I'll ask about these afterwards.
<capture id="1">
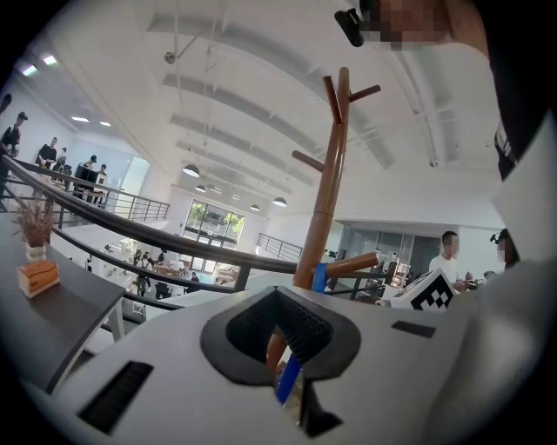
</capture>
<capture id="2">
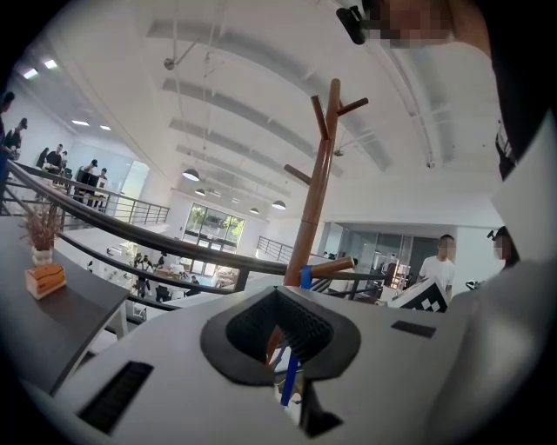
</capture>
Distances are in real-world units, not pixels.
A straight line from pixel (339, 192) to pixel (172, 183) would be 25.1 feet long.
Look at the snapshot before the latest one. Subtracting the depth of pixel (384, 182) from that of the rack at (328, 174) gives -9.7 feet.
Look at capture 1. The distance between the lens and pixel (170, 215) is 18.4 feet.
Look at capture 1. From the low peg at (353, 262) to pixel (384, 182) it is 14.6 feet.
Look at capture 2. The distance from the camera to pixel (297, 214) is 19.1 feet.
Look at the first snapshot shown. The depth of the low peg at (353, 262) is 0.5 feet.
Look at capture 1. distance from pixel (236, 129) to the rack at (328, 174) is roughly 14.5 feet
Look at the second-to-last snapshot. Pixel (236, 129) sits 11.2 feet from the camera.
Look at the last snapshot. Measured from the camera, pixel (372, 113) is 5.5 feet away.
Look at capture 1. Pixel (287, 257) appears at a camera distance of 18.9 feet.
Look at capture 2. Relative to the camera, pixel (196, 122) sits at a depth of 10.0 feet.
